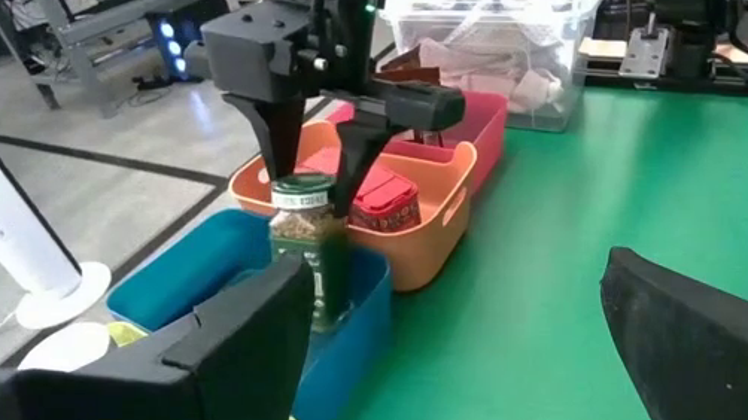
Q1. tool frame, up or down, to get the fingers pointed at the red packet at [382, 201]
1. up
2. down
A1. 2. down

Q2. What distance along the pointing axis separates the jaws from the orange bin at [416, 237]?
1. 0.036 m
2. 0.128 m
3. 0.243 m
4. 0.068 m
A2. 3. 0.243 m

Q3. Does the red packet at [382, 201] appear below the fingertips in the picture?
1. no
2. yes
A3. 1. no

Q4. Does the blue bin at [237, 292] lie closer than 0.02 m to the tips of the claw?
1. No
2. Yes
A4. 1. No

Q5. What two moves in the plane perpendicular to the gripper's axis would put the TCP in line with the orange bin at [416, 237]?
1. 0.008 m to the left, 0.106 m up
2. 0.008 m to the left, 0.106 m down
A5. 2. 0.008 m to the left, 0.106 m down

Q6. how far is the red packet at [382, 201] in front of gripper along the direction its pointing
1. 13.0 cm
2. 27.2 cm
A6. 2. 27.2 cm

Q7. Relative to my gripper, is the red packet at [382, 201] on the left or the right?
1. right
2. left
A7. 2. left

